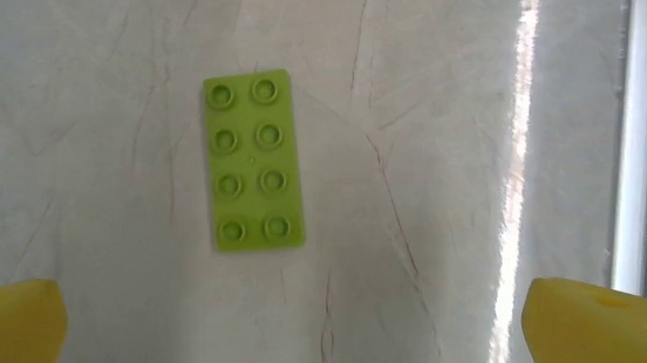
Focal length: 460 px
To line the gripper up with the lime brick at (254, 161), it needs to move 1.3cm left.
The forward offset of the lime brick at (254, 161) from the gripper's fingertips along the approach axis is 7.4cm.
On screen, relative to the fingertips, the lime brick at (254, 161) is higher.
